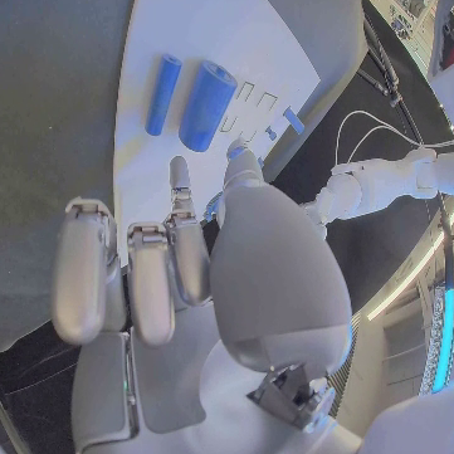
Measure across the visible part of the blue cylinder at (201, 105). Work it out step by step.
True size ≈ 3.0 cm
Opposite edges: (189, 100), (222, 115)
Size in the image = √((222 - 189)² + (115 - 100)²) = 36 px
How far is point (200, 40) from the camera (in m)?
0.103
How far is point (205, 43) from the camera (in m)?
0.107
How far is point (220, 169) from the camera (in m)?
0.298
